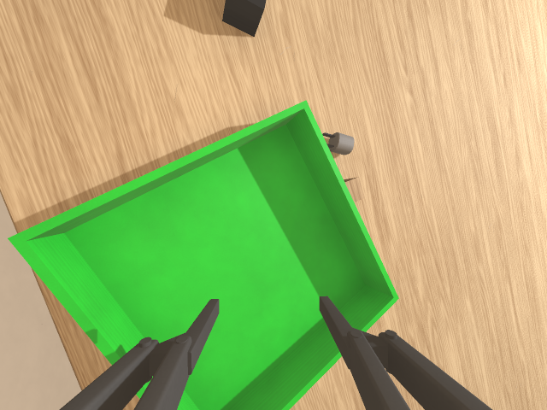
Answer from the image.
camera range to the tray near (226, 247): 229 millimeters
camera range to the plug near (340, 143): 258 millimeters
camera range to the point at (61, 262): 157 millimeters
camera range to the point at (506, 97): 427 millimeters
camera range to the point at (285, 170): 253 millimeters
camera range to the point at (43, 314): 610 millimeters
